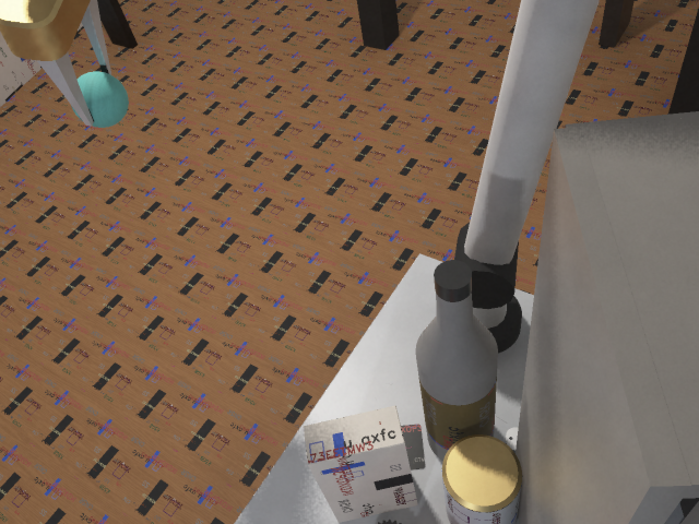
the point at (434, 227) depth - 1.87 m
distance from camera to the can at (482, 481) - 0.58 m
the ball at (104, 98) range from camera - 0.62 m
